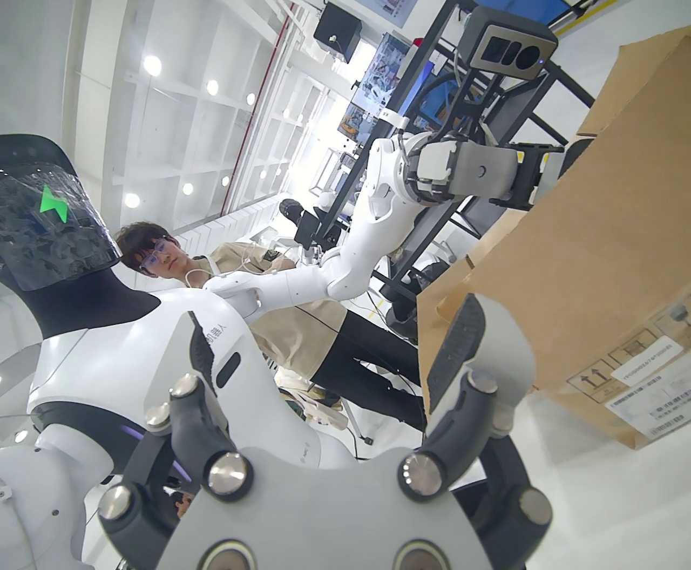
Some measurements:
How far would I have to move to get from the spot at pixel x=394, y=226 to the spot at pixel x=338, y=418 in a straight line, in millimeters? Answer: Straight line: 1821 mm.
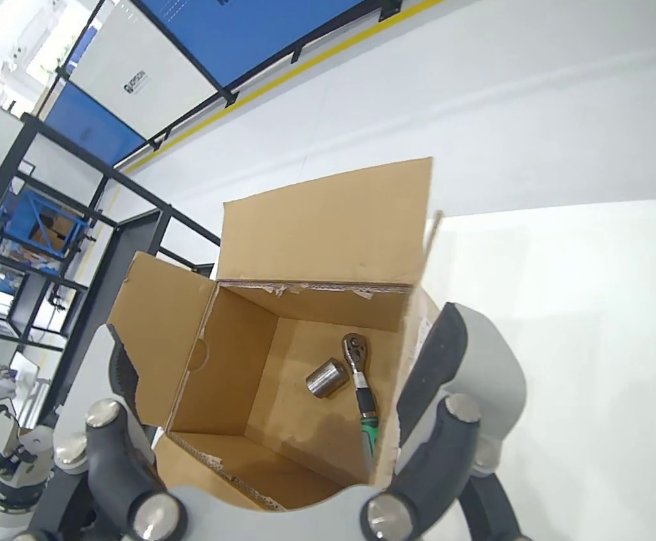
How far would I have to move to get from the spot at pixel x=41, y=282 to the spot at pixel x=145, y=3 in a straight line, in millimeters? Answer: Straight line: 2069 mm.
